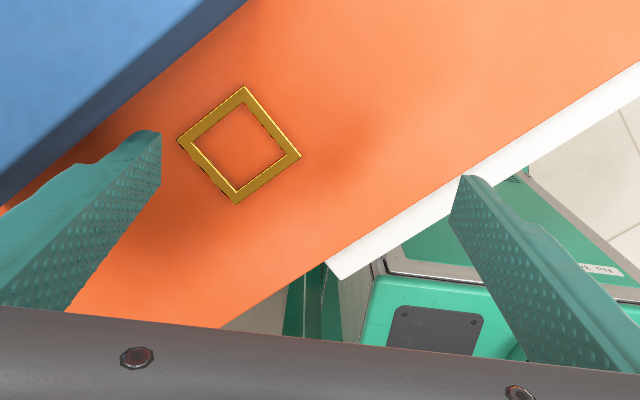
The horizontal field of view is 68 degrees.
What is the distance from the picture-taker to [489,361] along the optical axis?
0.08 meters

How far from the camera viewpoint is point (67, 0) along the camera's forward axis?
140mm

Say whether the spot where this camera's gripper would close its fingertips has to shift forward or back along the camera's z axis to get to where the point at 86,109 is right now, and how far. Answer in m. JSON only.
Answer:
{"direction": "back", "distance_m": 0.038}

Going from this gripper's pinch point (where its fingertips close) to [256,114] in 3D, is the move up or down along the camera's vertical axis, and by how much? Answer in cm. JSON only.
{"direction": "up", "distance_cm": 4.2}

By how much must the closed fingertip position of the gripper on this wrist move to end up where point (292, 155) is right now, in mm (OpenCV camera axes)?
(-13, -18, 85)

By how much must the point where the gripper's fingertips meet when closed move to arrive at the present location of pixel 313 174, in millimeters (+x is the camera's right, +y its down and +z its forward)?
(0, -7, 94)

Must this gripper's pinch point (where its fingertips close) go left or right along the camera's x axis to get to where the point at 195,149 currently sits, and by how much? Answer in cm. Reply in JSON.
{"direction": "left", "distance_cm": 7.3}

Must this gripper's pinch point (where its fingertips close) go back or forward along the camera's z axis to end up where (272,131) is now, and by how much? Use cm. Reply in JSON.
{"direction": "forward", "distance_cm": 7.9}

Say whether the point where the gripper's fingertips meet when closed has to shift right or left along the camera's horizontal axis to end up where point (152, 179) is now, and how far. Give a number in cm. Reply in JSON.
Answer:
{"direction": "left", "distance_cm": 6.3}

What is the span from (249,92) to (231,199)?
0.07 m

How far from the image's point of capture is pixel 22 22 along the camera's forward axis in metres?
0.14

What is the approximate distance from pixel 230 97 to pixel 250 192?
2.41 inches

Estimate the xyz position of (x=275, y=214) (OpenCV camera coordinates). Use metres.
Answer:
(-0.029, 0.010, 0.313)

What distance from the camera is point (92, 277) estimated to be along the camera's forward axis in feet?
1.09

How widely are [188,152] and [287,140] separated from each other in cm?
6.2

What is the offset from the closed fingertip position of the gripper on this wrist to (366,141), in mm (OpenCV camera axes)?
(32, -27, 85)

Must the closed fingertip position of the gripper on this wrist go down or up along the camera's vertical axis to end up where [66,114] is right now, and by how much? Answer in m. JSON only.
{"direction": "up", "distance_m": 0.019}

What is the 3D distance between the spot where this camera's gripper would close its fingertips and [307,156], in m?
0.09

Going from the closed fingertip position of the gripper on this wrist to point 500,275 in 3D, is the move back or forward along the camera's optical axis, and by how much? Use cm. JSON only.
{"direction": "back", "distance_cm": 4.8}

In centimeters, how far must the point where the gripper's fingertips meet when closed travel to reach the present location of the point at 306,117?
8.9
